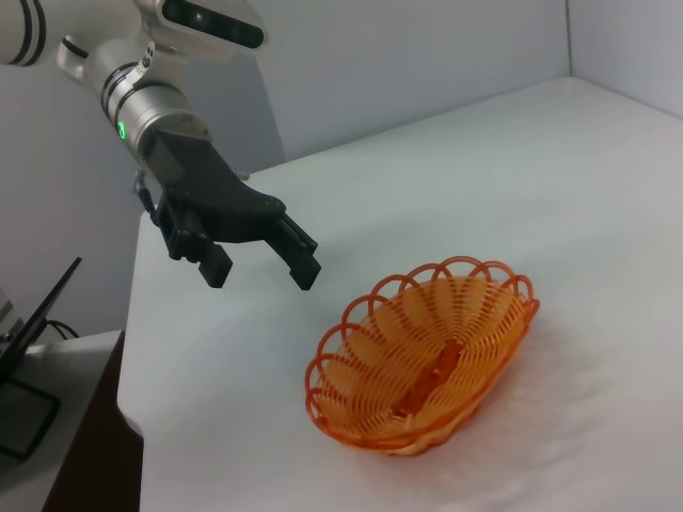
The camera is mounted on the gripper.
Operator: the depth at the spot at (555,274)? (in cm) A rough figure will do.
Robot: 50
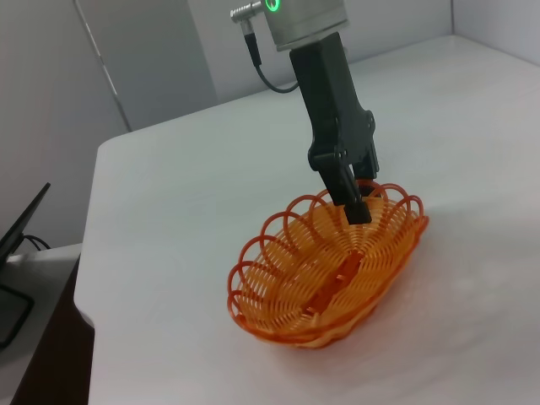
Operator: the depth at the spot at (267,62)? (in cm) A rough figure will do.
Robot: 81
